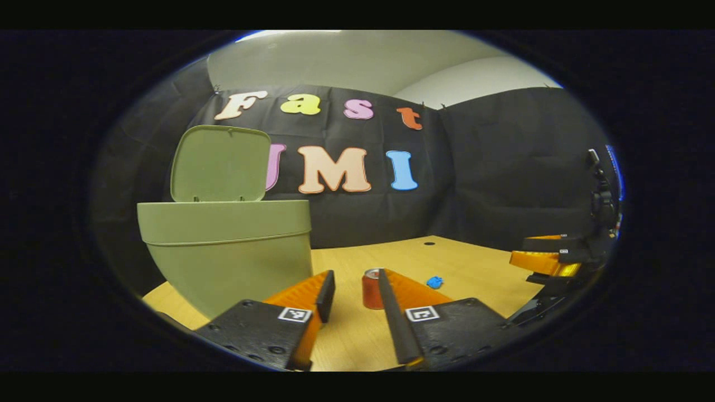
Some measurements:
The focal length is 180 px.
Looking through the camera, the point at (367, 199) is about 34.8 inches away.
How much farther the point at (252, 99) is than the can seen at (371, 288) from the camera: 17.2 inches.
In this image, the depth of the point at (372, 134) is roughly 37.1 inches.
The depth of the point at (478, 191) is 32.1 inches.
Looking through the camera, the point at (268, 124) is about 30.2 inches away.
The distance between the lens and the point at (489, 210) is 29.0 inches.
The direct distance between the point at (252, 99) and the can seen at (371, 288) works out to 47.6 inches.
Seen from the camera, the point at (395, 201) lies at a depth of 36.3 inches.
